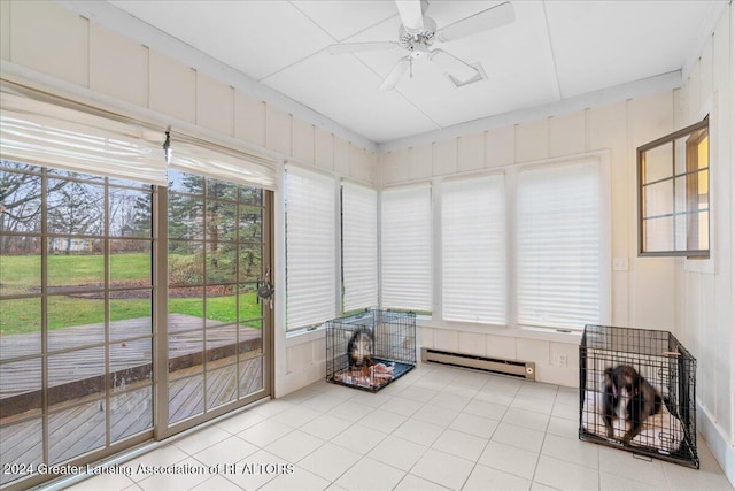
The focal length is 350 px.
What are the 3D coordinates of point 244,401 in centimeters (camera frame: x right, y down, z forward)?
(-106, 134, 296)

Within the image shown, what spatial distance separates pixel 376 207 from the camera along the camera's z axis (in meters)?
4.64

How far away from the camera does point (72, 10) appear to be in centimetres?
196

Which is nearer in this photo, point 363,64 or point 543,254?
point 363,64

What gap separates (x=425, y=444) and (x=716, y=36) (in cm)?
323

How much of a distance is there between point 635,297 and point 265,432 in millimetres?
3296

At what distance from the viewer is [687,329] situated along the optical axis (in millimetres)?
2678

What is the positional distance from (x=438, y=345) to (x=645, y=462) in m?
2.19

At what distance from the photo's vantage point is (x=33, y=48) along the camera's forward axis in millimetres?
1832

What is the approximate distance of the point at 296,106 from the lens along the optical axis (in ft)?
11.2

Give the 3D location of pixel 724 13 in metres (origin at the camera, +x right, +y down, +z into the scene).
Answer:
(2.11, -1.37, 2.04)

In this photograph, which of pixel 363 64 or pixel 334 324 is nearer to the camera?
pixel 363 64

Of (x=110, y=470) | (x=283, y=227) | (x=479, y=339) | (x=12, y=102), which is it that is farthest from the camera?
(x=479, y=339)

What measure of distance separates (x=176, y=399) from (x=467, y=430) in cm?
215

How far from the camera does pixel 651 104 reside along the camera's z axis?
3.03 meters

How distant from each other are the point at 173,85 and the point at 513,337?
12.5ft

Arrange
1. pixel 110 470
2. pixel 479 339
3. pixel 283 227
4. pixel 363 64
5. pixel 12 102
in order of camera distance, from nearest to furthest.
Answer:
pixel 12 102, pixel 110 470, pixel 363 64, pixel 283 227, pixel 479 339

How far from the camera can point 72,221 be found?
6.72 ft

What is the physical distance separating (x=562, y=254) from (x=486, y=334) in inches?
45.6

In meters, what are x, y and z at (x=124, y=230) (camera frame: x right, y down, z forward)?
(-1.59, -0.10, 2.26)

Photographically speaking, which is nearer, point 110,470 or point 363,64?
point 110,470

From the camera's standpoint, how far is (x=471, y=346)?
12.9 ft

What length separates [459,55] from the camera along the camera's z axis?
2680mm
